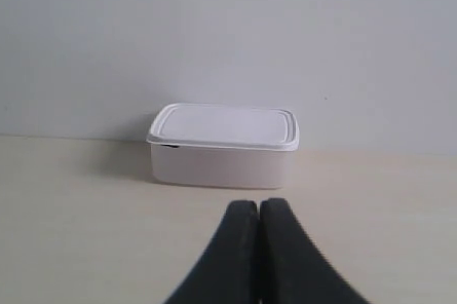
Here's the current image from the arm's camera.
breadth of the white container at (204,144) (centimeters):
17.6
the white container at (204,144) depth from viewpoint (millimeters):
601
